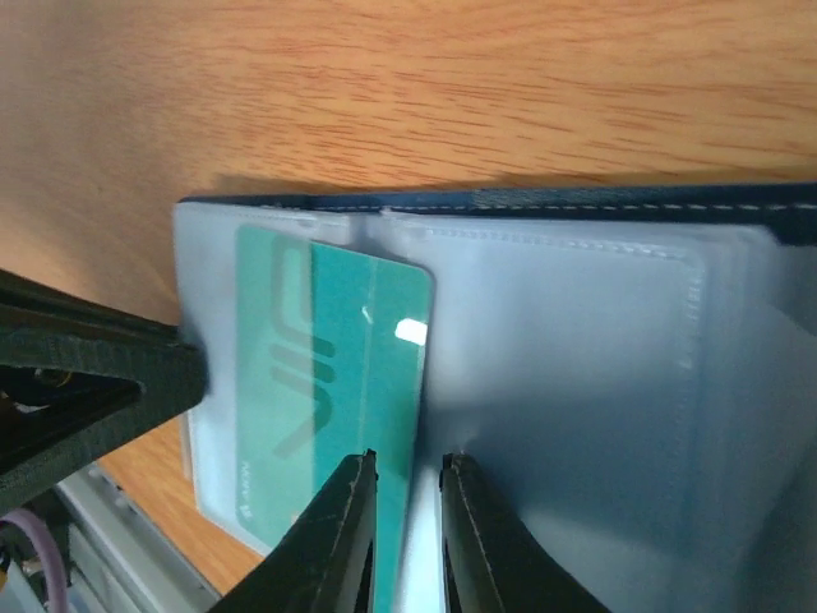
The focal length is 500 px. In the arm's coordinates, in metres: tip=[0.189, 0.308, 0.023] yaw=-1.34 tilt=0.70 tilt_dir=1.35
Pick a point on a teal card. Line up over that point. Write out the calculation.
Teal card: pixel (333, 319)
Spot straight below the gripper: (425, 469)
Offset right in the image ≈ -0.022 m
Offset up in the image ≈ 0.029 m
Image right, in the arm's axes = (cos(yaw), sin(yaw)) = (cos(-1.34), sin(-1.34)) = (0.229, -0.973)
Image up, in the arm's axes = (-sin(yaw), cos(yaw)) = (0.973, 0.229)
Move = offset right × image right + offset up × image up = -0.022 × (0.229, -0.973) + 0.029 × (0.973, 0.229) = (0.023, 0.028) m
New position = tip + move = (0.189, 0.308) + (0.023, 0.028) = (0.212, 0.336) m
Length of the move = √(0.023² + 0.028²) = 0.036 m
Lined up before moving (within 0.02 m)? 0.036 ≥ 0.02, so no
